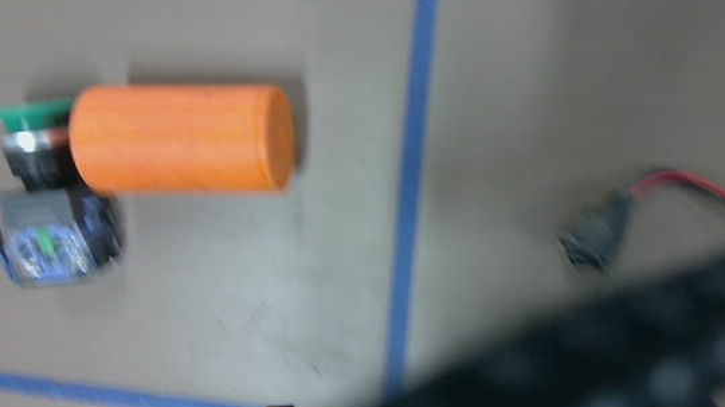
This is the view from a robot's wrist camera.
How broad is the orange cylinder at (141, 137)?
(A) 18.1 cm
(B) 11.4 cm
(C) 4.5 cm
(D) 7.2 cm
C
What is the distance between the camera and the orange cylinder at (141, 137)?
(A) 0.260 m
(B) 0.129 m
A
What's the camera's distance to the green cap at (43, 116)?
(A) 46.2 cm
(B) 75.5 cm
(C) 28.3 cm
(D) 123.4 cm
C
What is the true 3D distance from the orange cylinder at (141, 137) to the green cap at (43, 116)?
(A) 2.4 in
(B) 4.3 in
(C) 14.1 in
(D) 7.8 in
A
